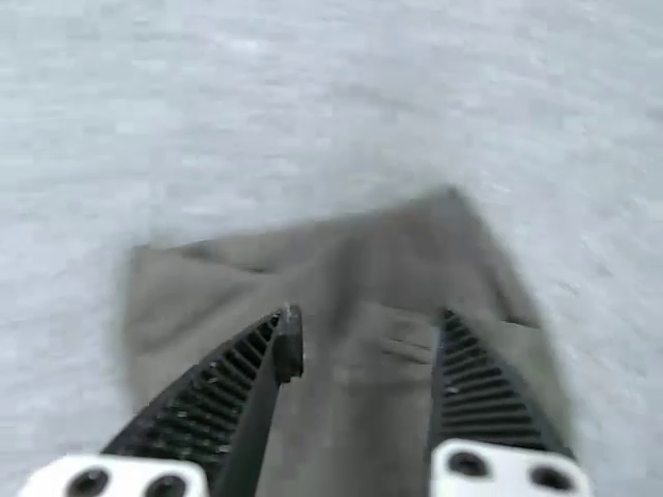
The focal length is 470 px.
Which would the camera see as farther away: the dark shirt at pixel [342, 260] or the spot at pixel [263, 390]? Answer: The dark shirt at pixel [342, 260], by depth.
